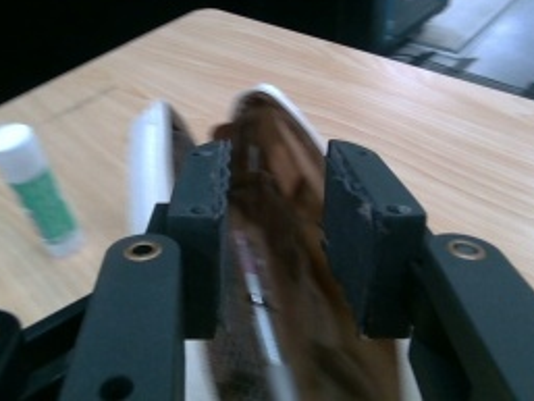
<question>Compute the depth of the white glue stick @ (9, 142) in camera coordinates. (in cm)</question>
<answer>25.2 cm</answer>
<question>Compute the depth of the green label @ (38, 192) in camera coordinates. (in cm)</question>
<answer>27.1 cm</answer>
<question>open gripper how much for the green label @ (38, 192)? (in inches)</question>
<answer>0.8 in</answer>
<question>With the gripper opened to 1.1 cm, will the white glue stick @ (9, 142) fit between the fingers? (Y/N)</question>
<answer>N</answer>
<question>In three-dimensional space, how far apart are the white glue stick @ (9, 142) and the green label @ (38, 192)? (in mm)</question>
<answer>36 mm</answer>
